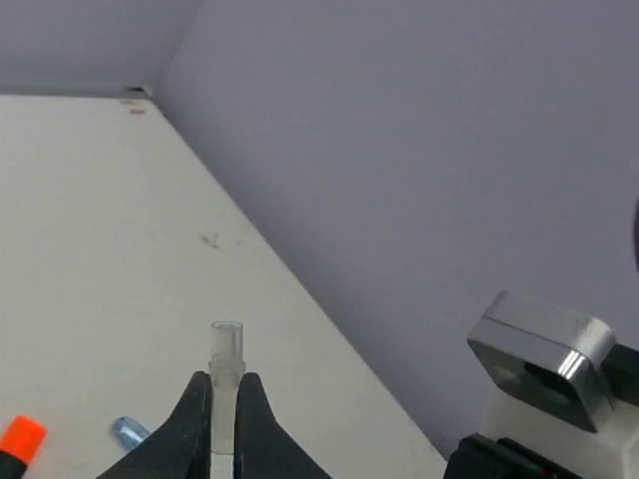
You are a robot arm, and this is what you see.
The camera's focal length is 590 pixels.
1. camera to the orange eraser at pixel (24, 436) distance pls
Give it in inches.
16.4 in
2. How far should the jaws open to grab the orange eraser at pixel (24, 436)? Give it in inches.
1.0 in
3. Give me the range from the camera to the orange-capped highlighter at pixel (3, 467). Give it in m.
0.395 m
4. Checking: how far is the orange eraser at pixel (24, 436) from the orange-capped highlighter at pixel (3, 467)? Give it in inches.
1.1 in
